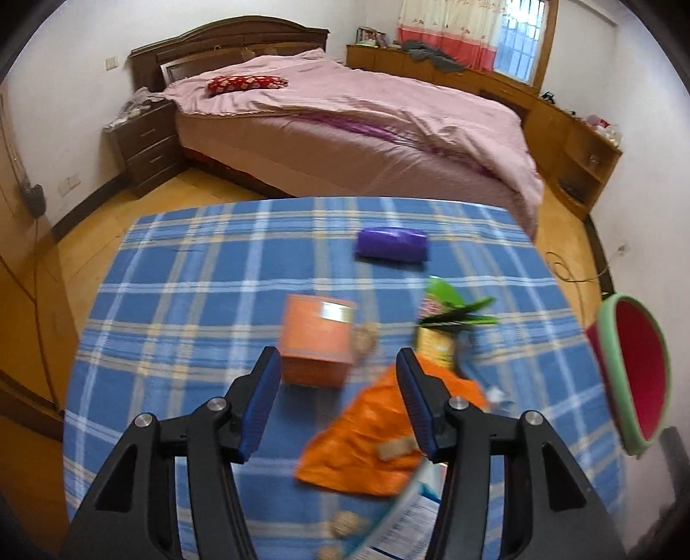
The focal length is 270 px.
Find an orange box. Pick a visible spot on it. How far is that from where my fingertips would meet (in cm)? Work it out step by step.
Where the fingertips would meet: at (341, 354), depth ≈ 13.1 cm
Orange box: at (317, 340), depth ≈ 14.6 cm
Ahead = object depth - fingertip depth = 14.6 - 13.1 = 1.5 cm
Right of the fingertips ≈ -1.3 cm
Down from the fingertips ≈ -0.3 cm
Distance = √(ahead² + right² + down²) = √(1.5² + (-1.3)² + (-0.3)²) = 2.0 cm
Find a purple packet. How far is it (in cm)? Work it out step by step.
Location: (391, 245)
Edge pixels: (355, 243), (428, 248)
Span in pixels = √((428 - 355)² + (248 - 243)²) = 73 px
Physical span ≈ 7.2 cm
Distance = focal length · physical span / span in pixels = 270 · 7.2 / 73 = 26.6 cm
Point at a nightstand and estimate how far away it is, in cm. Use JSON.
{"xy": [144, 146], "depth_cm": 107.5}
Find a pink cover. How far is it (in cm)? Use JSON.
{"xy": [366, 112], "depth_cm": 74.6}
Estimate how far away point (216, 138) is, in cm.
108.3
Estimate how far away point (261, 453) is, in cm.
14.4
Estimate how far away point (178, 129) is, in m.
1.176
